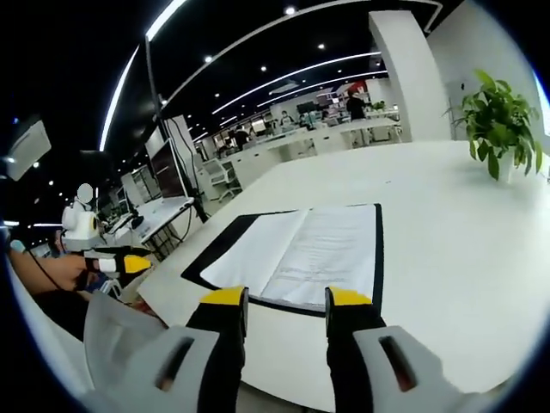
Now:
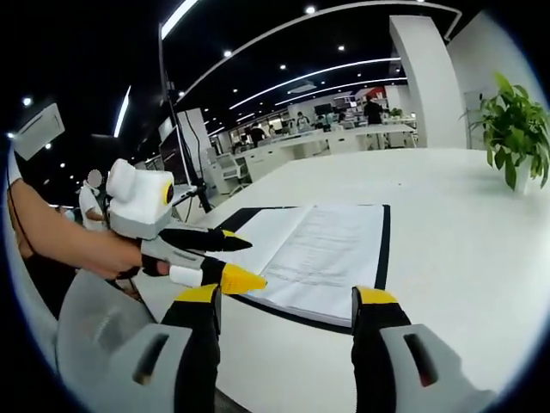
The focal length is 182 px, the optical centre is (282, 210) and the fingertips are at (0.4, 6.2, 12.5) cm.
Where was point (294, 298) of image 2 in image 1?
[307, 296]
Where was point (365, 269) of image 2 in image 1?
[365, 265]
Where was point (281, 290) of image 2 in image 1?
[294, 289]
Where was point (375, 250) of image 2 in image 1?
[372, 248]
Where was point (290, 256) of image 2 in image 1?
[297, 259]
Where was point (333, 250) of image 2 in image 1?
[334, 250]
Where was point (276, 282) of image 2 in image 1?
[288, 283]
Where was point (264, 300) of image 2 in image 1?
[280, 300]
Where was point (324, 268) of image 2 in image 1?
[329, 267]
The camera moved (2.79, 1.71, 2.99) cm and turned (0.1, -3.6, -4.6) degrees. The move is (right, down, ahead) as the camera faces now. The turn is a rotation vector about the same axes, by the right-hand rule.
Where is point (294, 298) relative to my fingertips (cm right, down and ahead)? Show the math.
Same point in image 1: (307, 296)
Lens distortion: small
Corrected for the turn = (307, 296) rotated by (-0.1, 3.6, 4.6) degrees = (312, 299)
Disparity in x = 312 - 294 = 18 px
Pixels from centre = 312 - 282 = 30 px
Depth = (focal length * move right - pixels from centre * move ahead) / disparity = (182 * 2.79 - 30 * 2.99) / 18 = (507.78 - 89.7) / 18 = 418.08 / 18 = 23.2 cm
Right of the camera ≈ 1.6 cm
Down from the camera ≈ 12.3 cm
Offset = (right, down, depth) - fingertips = (1.6, 12.3, 23.2) - (0.4, 6.2, 12.5) = (1.2, 6.1, 10.7) cm
Would the fingertips close on that exact spot? no
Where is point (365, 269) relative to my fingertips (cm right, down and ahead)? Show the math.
Same point in image 1: (365, 265)
Lens distortion: too large to triangulate
Estimated depth ≈ 23.5 cm
Right of the camera ≈ 12.0 cm
Down from the camera ≈ 8.5 cm
Offset = (right, down, depth) - fingertips = (12.0, 8.5, 23.5) - (0.4, 6.2, 12.5) = (11.6, 2.3, 11.0) cm
Would the fingertips close on that exact spot? no
